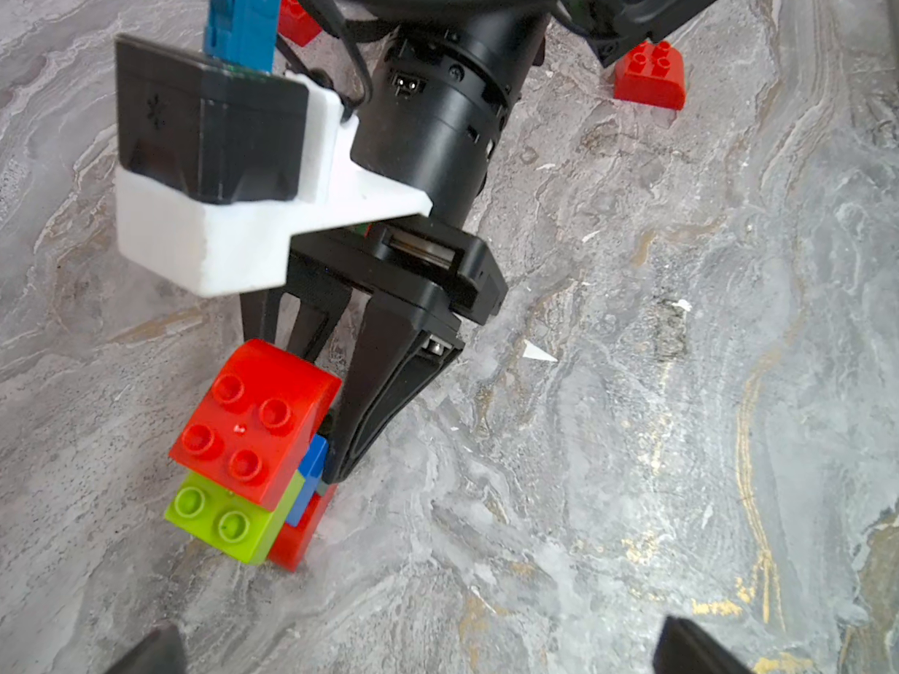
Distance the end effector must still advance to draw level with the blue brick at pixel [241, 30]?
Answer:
~2.6 inches
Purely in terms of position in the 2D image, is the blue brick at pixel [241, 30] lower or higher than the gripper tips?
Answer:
higher
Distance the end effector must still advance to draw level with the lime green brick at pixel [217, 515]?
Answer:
~2.0 inches
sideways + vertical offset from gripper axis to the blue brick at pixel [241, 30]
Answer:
left by 1.6 inches, then up by 4.0 inches
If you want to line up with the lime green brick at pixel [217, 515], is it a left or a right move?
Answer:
left
